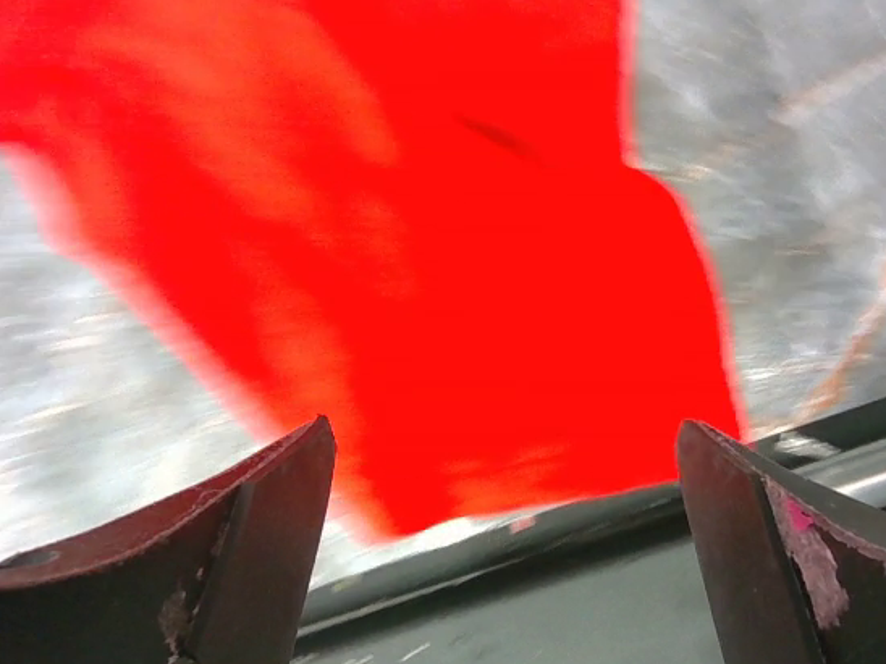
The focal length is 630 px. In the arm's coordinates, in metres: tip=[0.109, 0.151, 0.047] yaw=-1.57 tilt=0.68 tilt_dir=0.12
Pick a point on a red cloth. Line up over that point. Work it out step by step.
Red cloth: at (351, 163)
Going straight down, the gripper lands at: (517, 397)
Offset right in the picture: about -0.046 m
Offset up in the picture: about 0.067 m
Picture right, in the arm's axes = (cos(yaw), sin(yaw)) = (cos(-1.57), sin(-1.57)) = (0.001, -1.000)
Picture up, in the arm's axes = (-sin(yaw), cos(yaw)) = (1.000, 0.001)
Move = offset right * picture right + offset up * picture up = -0.046 * (0.001, -1.000) + 0.067 * (1.000, 0.001) = (0.067, 0.046) m
Goal = tip + move = (0.109, 0.151) + (0.067, 0.046) = (0.176, 0.197) m
Distance to move = sqrt(0.067^2 + 0.046^2) = 0.081 m
Lined up already (within 0.02 m)? 0.081 >= 0.02, so no
